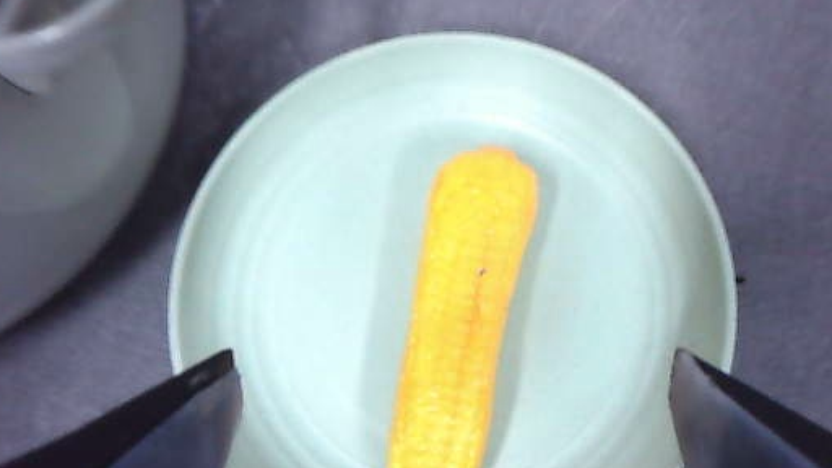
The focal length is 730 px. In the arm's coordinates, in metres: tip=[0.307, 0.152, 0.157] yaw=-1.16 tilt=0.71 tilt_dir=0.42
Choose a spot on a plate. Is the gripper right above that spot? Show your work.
Plate: at (639, 229)
Where the gripper would land: (455, 418)
Offset right in the picture: about 0.070 m
Offset up in the picture: about 0.074 m
Picture right, in the arm's axes = (cos(yaw), sin(yaw)) = (cos(-1.16), sin(-1.16)) = (0.399, -0.917)
Picture up, in the arm's axes = (-sin(yaw), cos(yaw)) = (0.917, 0.399)
Move = offset right * picture right + offset up * picture up = 0.070 * (0.399, -0.917) + 0.074 * (0.917, 0.399) = (0.096, -0.035) m
Target = tip + move = (0.307, 0.152) + (0.096, -0.035) = (0.403, 0.117) m
Length of the move = sqrt(0.096^2 + (-0.035)^2) = 0.102 m
Lined up (within 0.02 m)? 0.102 >= 0.02, so no
